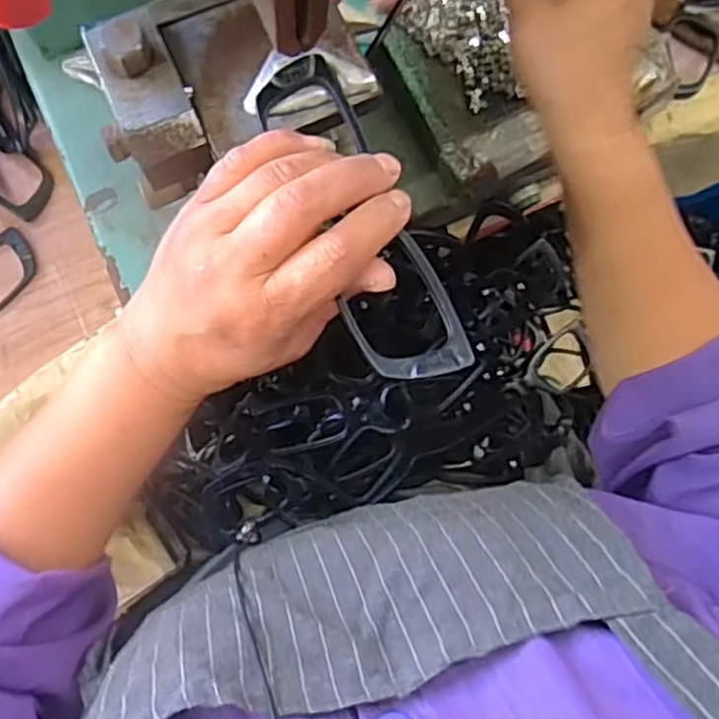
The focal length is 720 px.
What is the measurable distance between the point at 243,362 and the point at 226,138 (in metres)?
0.094

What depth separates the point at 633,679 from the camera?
24.6 cm

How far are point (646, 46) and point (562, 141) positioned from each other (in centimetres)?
12.8

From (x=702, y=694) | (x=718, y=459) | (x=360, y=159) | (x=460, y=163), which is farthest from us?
(x=460, y=163)

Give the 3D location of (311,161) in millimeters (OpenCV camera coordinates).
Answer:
(-19, -77, 272)

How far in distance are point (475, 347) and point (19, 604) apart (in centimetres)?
27.3

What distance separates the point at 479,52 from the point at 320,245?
0.251 m

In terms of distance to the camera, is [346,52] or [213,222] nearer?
[213,222]

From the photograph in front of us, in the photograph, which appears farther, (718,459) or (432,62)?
(432,62)

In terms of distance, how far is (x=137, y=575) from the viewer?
56.1 cm

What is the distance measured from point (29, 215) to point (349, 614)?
339 millimetres

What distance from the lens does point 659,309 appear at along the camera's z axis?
372 millimetres

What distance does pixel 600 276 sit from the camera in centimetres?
38.8

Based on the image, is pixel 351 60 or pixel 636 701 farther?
pixel 351 60

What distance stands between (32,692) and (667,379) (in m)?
0.318

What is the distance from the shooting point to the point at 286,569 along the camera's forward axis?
1.026 ft

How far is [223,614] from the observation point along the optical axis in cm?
28.0

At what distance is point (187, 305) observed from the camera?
0.277 meters

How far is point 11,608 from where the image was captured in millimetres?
291

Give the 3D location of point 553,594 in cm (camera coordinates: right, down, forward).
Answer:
(6.4, 7.7, 26.4)

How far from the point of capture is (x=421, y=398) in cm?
45.4

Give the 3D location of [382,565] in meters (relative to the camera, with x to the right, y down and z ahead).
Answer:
(0.007, 0.077, 0.296)

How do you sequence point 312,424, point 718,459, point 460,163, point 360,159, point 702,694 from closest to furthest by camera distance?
point 702,694 < point 360,159 < point 718,459 < point 460,163 < point 312,424
